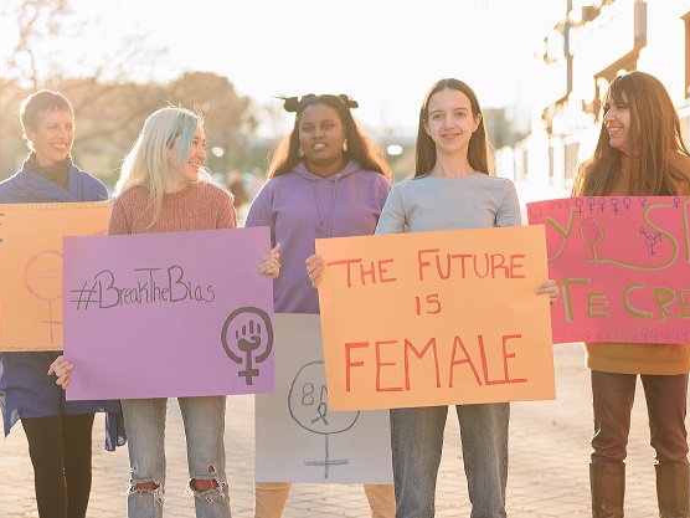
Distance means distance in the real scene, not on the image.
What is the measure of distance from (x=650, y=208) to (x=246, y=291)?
1638mm

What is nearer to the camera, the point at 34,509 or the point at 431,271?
the point at 431,271

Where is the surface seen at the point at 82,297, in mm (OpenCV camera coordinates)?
(-997, 146, 5364)

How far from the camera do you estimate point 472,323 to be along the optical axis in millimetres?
5199

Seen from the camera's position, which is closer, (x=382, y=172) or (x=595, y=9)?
(x=382, y=172)

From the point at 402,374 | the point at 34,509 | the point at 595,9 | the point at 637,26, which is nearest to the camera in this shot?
the point at 402,374

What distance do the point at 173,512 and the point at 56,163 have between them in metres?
1.83

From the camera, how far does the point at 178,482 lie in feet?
24.5

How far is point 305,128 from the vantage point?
5.91 meters

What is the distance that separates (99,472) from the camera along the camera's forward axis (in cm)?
774

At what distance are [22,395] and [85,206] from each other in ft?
2.77

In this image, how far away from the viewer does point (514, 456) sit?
8126 millimetres

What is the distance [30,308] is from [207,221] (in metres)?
1.04

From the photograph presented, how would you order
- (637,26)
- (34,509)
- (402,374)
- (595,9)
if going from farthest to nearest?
(595,9) > (637,26) > (34,509) > (402,374)

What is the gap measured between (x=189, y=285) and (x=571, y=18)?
104 ft

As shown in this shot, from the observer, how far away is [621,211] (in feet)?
18.5

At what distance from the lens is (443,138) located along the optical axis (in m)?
5.15

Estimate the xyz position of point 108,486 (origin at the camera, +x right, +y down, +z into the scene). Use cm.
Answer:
(-123, 118, 733)

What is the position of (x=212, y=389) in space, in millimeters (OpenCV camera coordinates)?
(-491, 484, 5247)

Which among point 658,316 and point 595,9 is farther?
point 595,9

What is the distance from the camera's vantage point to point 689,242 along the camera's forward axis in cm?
562

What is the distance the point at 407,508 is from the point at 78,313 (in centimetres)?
144

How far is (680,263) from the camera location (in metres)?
5.64
